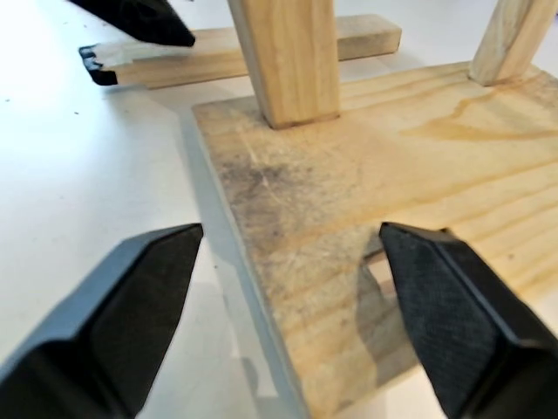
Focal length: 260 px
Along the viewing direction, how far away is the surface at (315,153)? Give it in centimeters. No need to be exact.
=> Estimated at 12 centimeters.
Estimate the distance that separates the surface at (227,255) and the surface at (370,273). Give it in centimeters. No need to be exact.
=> Approximately 6 centimeters.
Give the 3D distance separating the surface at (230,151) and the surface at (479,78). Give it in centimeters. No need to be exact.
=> roughly 17 centimeters
